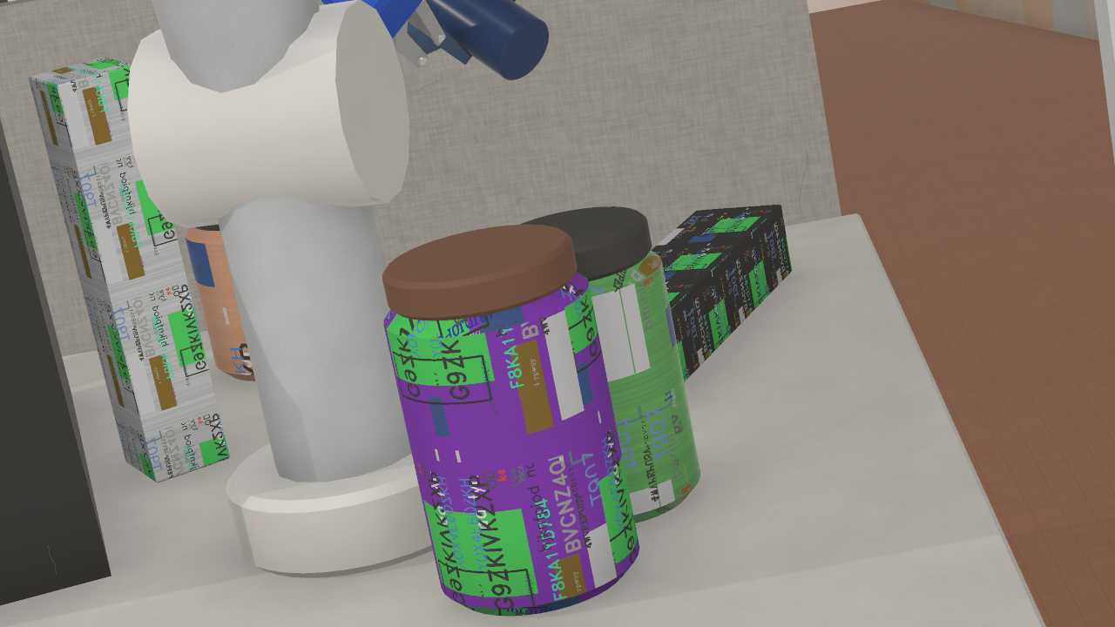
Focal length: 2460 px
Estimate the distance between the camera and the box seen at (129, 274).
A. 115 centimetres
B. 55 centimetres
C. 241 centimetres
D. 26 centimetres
A. 115 centimetres

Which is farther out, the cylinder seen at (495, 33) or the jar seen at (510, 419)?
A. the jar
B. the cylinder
B. the cylinder

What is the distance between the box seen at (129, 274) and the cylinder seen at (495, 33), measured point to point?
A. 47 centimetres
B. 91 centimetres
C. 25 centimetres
C. 25 centimetres

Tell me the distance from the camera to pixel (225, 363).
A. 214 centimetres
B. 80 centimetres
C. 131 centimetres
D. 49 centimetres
C. 131 centimetres

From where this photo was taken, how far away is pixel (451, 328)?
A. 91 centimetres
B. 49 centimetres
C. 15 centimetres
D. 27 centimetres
A. 91 centimetres

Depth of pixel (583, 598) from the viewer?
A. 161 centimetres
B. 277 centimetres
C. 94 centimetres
C. 94 centimetres

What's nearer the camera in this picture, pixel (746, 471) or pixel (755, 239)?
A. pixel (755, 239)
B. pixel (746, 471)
B. pixel (746, 471)

